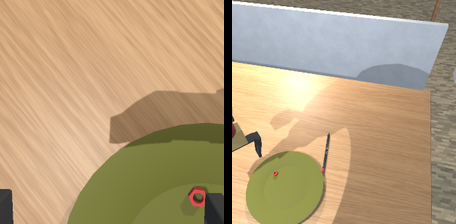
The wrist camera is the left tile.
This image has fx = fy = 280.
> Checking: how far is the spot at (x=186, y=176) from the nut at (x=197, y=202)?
Approximately 2.2 centimeters.
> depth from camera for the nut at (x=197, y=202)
Approximately 22.1 centimeters.
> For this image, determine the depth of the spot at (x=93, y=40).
Approximately 23.7 centimeters.
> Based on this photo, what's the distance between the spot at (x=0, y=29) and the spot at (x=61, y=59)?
Approximately 6.2 centimeters.
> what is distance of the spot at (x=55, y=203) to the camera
Approximately 24.8 centimeters.
